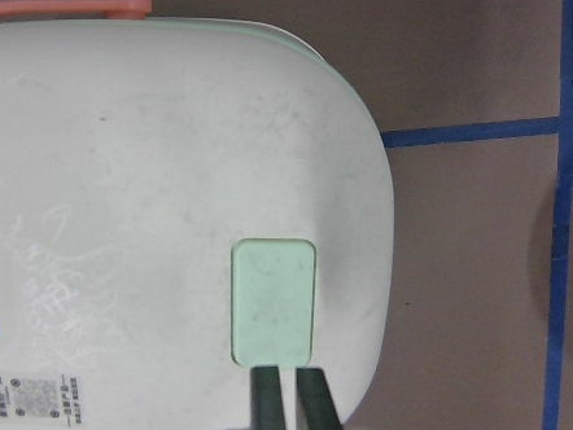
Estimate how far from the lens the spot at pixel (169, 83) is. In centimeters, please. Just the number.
16.7
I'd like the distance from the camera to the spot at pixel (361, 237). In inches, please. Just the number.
7.3
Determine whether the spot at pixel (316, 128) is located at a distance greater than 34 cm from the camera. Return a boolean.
false
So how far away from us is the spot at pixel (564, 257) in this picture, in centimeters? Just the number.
38.2
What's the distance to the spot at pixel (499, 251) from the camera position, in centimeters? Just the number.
38.1
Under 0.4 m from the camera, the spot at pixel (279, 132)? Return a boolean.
true
